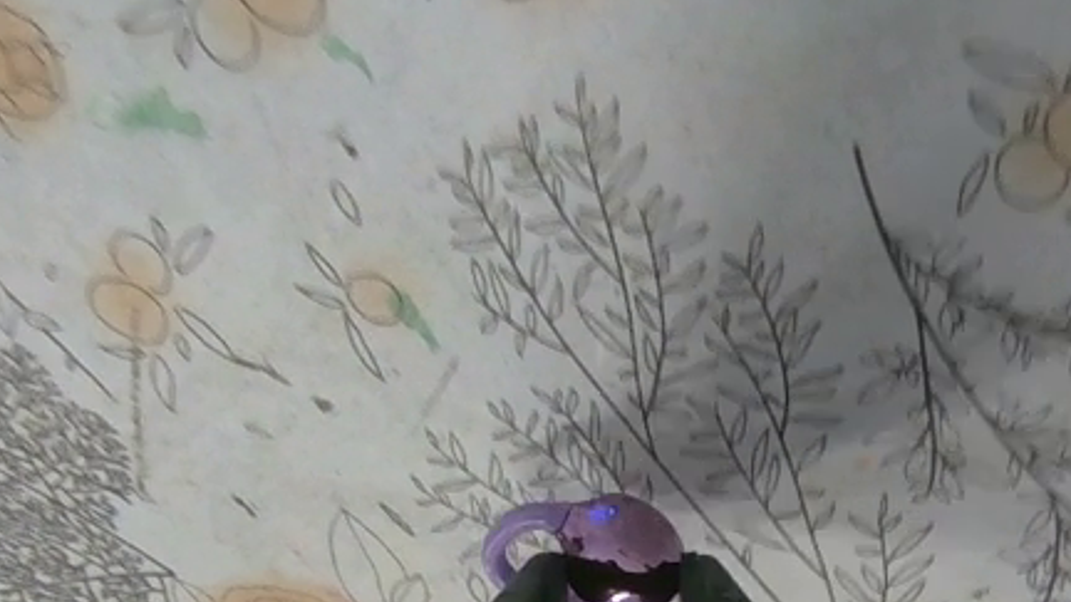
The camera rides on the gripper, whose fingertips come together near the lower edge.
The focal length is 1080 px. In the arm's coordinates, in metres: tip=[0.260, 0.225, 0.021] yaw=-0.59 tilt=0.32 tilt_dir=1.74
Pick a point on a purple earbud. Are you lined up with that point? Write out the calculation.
Purple earbud: at (623, 548)
Spot straight below the gripper: (628, 561)
Error right in the image ≈ -0.001 m
Error up in the image ≈ 0.002 m
Image right, in the arm's axes = (cos(yaw), sin(yaw)) = (cos(-0.59), sin(-0.59)) = (0.831, -0.556)
Image up, in the arm's axes = (-sin(yaw), cos(yaw)) = (0.556, 0.831)
Move = error right × image right + error up × image up = -0.001 × (0.831, -0.556) + 0.002 × (0.556, 0.831) = (0.000, 0.002) m
Target = tip + move = (0.260, 0.225) + (0.000, 0.002) = (0.260, 0.227) m
Length of the move = √(0.000² + 0.002²) = 0.002 m
Lined up (within 0.02 m)? 0.002 < 0.02, so yes
